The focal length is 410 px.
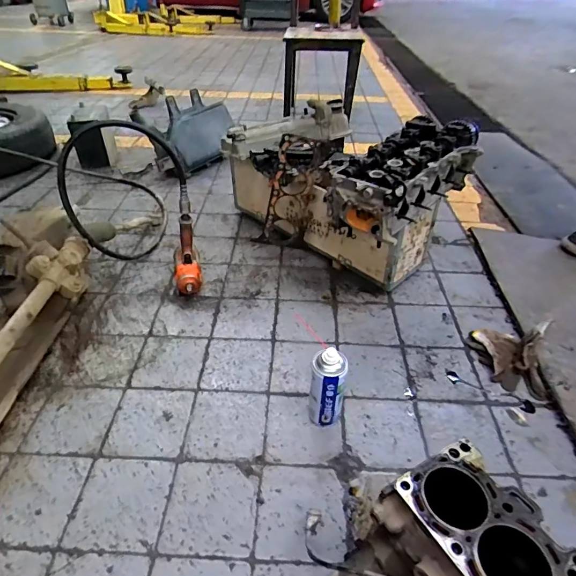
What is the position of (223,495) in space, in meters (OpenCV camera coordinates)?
(-0.113, 0.361, 0.710)

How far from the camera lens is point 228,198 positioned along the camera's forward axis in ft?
5.106

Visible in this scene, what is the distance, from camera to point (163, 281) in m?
1.176

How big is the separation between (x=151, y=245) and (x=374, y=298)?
725 millimetres

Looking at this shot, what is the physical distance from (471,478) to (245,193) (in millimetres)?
1122

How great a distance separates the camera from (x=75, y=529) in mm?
666

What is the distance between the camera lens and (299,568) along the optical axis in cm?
62.4

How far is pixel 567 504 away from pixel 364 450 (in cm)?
34.4

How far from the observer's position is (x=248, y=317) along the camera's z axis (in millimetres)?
1062

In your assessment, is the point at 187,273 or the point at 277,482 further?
the point at 187,273

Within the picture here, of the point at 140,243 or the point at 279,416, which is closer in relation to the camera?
the point at 279,416

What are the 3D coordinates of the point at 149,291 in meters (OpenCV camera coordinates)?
(-0.384, 0.010, 1.134)

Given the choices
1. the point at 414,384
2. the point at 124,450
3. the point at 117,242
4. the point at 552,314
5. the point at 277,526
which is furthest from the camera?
the point at 117,242

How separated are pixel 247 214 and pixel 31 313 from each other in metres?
0.798

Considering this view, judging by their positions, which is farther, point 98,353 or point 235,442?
point 98,353

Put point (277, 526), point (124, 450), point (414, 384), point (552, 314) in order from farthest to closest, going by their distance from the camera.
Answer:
point (552, 314) > point (414, 384) > point (124, 450) > point (277, 526)

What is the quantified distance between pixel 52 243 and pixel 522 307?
123.1cm

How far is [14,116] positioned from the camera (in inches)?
70.34

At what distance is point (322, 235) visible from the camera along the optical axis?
1.207 metres

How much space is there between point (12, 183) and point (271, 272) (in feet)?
4.028

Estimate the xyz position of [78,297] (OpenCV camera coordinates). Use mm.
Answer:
(-566, 27, 1099)

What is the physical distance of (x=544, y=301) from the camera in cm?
109.8

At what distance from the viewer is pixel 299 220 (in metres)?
1.165
